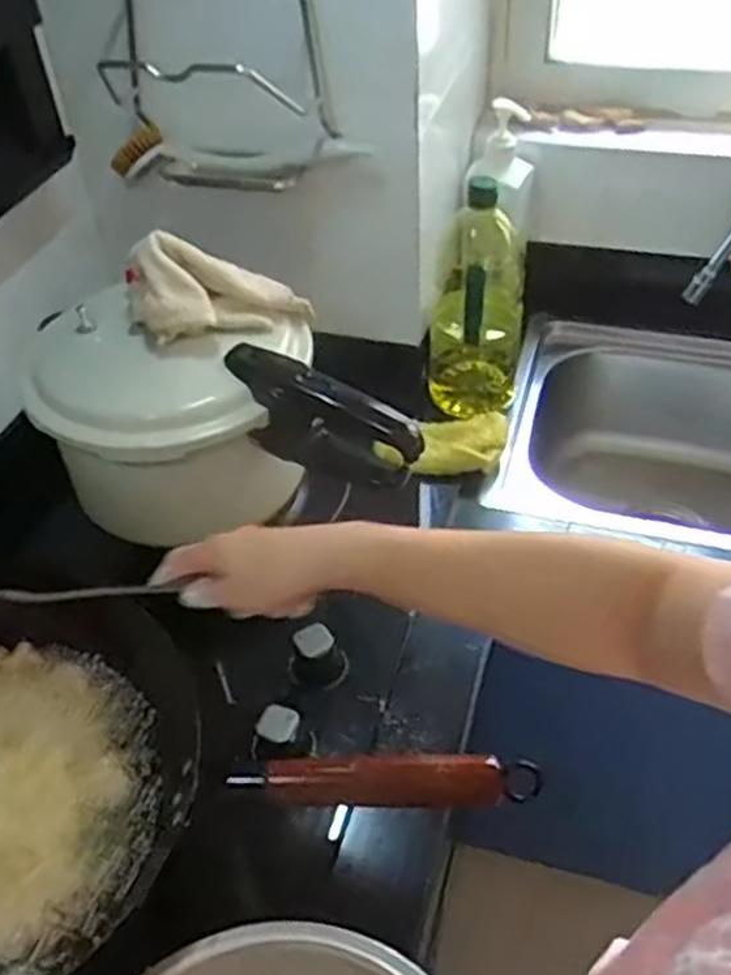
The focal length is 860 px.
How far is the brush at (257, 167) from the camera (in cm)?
96.8
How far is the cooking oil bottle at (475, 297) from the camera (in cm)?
105.4
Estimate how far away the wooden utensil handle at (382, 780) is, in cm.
57.0
